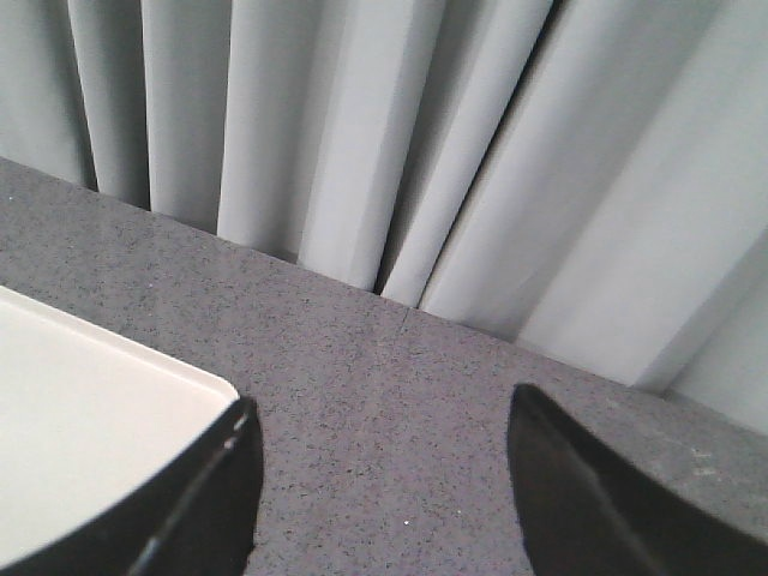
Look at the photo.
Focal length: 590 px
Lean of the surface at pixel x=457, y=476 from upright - 90 deg
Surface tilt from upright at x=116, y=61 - 1 deg
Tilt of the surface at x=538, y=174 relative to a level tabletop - 88 deg
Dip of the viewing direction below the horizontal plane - 40 deg
